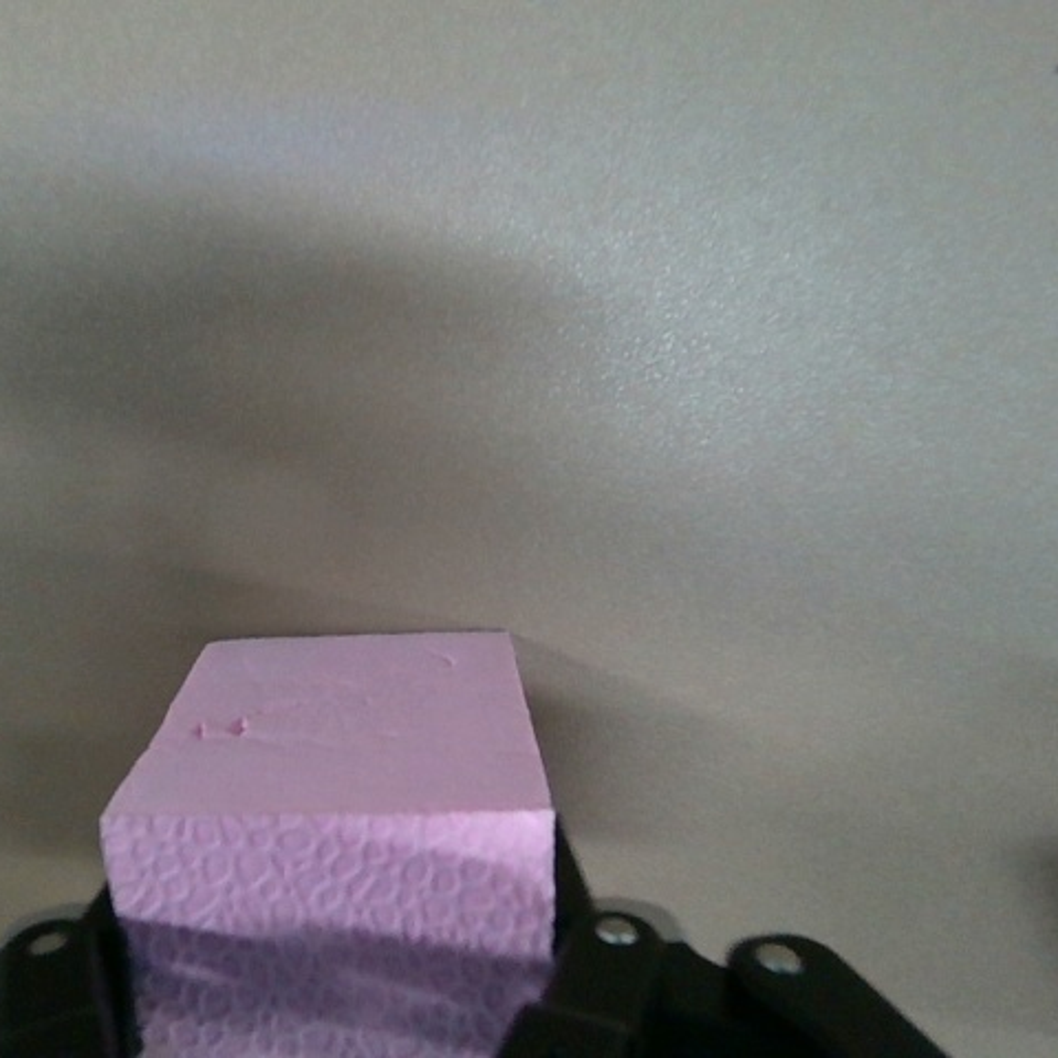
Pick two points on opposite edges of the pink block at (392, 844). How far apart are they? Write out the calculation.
True size ≈ 5.9 cm
Opposite edges: (104, 849), (552, 842)
Size in the image = sqrt((552 - 104)^2 + (849 - 842)^2) = 448 px
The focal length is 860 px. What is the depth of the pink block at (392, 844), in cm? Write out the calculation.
Distance = focal length * true size / size in the image = 860 * 5.9 / 448 = 11.3 cm
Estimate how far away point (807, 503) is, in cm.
16.0
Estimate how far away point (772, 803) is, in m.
0.175
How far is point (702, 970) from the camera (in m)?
0.111
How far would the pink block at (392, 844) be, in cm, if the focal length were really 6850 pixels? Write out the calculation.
Distance = focal length * true size / size in the image = 6850 * 5.9 / 448 = 90.2 cm
